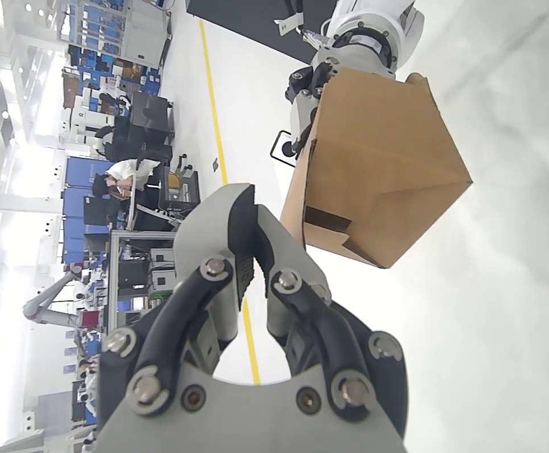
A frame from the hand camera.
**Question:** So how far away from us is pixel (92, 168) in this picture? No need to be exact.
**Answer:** 5.78 m

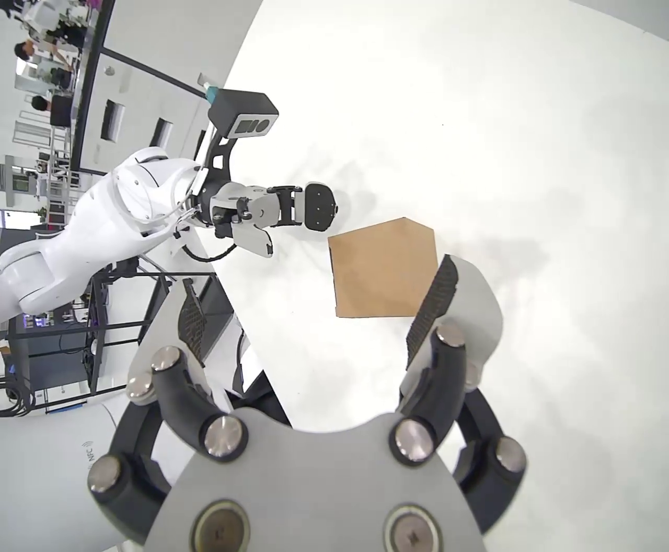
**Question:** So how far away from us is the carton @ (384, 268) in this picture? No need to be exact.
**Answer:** 0.22 m

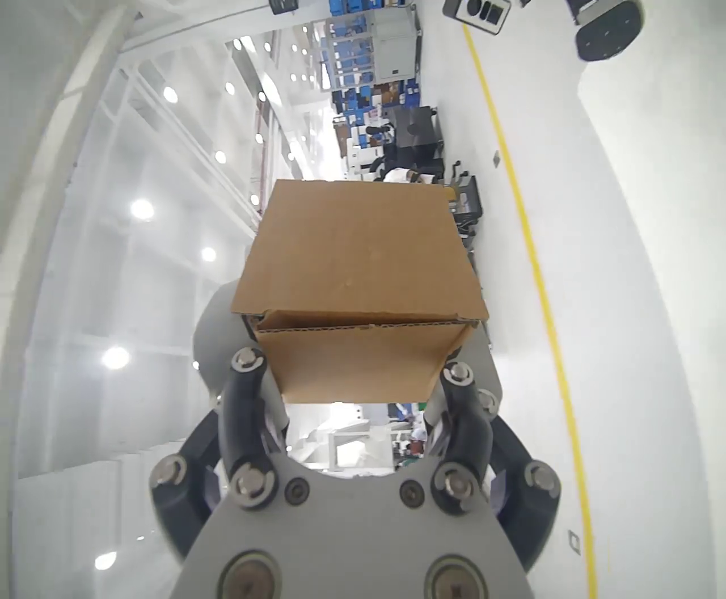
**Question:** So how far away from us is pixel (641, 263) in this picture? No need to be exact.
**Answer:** 1.07 m

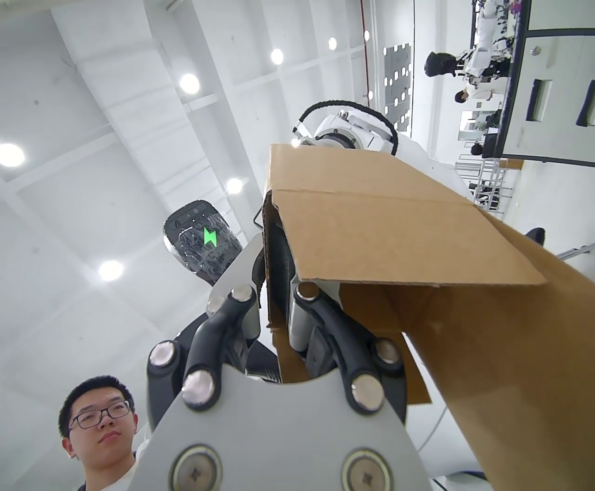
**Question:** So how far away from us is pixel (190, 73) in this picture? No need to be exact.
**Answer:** 3.35 m

